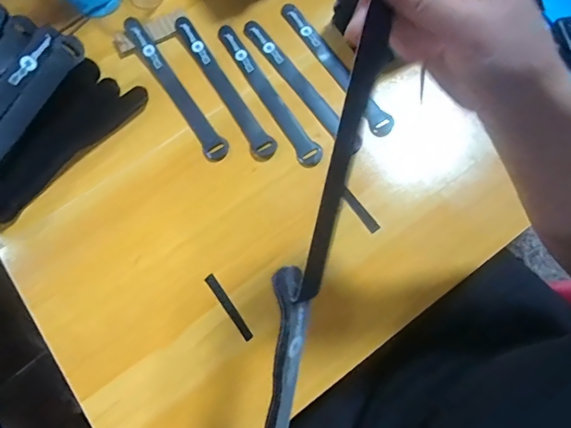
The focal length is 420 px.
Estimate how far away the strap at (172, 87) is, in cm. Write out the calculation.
Endpoints: (128, 18), (222, 159)
True span ≈ 18.8 cm
Span in the image = √((222 - 128)² + (159 - 18)²) = 169 px
Distance = focal length × true span / span in the image = 420 × 18.8 / 169 = 46.7 cm
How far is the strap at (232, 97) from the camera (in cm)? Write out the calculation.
Endpoints: (175, 23), (270, 157)
True span ≈ 18.2 cm
Span in the image = √((270 - 175)² + (157 - 23)²) = 164 px
Distance = focal length × true span / span in the image = 420 × 18.2 / 164 = 46.6 cm
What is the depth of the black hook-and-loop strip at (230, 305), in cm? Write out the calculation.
Endpoints: (207, 276), (251, 339)
True span ≈ 7.3 cm
Span in the image = √((251 - 207)² + (339 - 276)²) = 77 px
Distance = focal length × true span / span in the image = 420 × 7.3 / 77 = 39.8 cm
